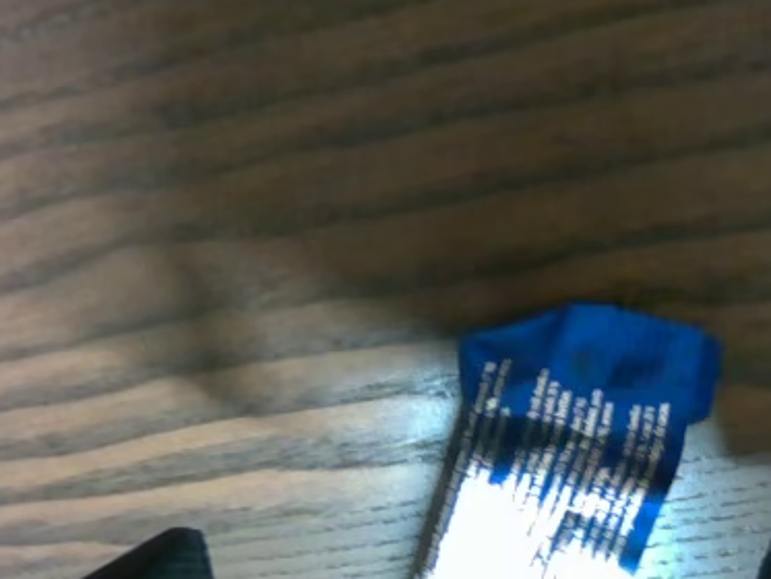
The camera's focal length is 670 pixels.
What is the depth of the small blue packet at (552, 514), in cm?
9.9
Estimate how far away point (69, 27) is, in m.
0.103
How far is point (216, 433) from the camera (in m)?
0.122
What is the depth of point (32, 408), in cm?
12.4
